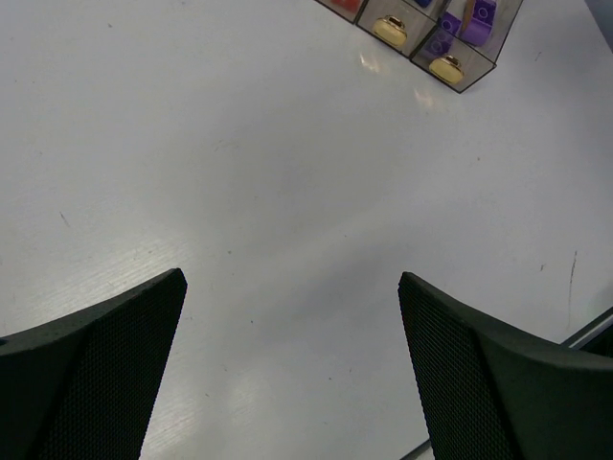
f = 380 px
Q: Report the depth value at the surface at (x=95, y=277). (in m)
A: 0.359 metres.
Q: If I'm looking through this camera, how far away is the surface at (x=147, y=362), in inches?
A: 4.6 inches.
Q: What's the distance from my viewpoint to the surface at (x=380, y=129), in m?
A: 0.437 metres.
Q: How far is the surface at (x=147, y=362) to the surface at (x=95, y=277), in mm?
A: 287 millimetres.
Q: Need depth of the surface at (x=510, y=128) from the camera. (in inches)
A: 18.7 inches.
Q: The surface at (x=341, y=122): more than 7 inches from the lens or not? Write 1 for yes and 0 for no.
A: 1
